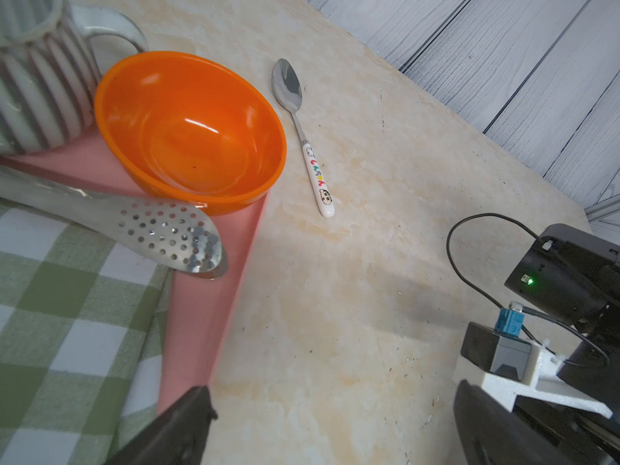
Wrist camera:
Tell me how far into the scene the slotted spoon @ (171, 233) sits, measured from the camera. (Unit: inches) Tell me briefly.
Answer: The estimated depth of the slotted spoon @ (171, 233) from the camera is 5.8in.
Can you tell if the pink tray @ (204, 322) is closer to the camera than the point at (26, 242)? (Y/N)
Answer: N
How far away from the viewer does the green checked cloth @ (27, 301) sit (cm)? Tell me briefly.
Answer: The range from the camera to the green checked cloth @ (27, 301) is 13.8cm.
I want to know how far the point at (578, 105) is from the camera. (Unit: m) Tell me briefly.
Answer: Along the camera's viewing axis, the point at (578, 105) is 0.498m out.
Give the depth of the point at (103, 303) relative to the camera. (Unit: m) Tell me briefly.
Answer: From where the picture was taken, the point at (103, 303) is about 0.152m away.
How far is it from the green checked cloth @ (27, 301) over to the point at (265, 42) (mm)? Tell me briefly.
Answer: From the green checked cloth @ (27, 301) to the point at (265, 42) it is 332mm.
